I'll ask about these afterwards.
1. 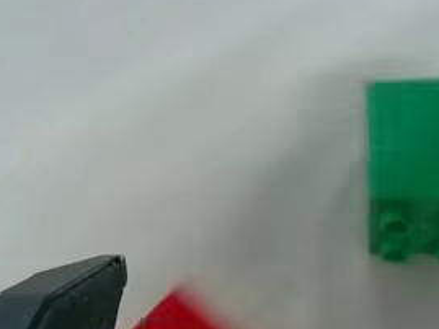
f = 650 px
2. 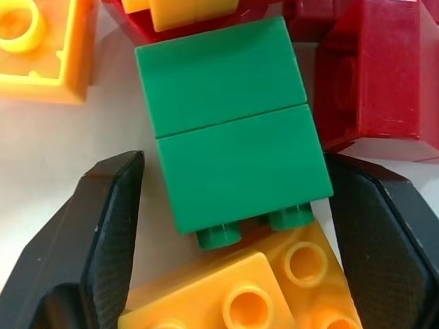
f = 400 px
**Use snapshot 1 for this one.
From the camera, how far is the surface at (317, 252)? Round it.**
19 centimetres.

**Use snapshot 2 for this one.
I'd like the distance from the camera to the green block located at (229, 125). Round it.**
8 centimetres.

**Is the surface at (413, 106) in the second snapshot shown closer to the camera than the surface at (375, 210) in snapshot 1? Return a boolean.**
True

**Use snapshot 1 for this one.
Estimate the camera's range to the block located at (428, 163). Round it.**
16 centimetres.

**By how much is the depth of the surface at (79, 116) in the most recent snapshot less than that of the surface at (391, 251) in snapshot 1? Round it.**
8 centimetres.

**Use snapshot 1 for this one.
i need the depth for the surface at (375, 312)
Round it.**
17 centimetres.

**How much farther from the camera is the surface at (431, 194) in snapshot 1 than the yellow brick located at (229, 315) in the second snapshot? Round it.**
8 centimetres.

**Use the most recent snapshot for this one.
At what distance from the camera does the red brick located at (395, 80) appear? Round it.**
8 centimetres.

